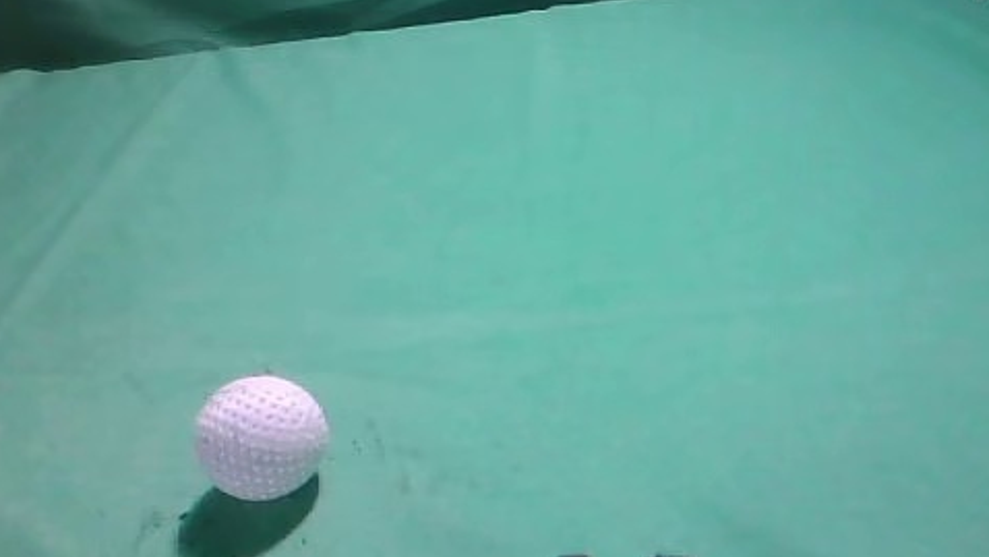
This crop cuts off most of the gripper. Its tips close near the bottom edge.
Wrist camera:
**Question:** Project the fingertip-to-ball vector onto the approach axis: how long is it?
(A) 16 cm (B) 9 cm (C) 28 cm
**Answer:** (A)

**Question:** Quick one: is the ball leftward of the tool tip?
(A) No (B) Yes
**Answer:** (B)

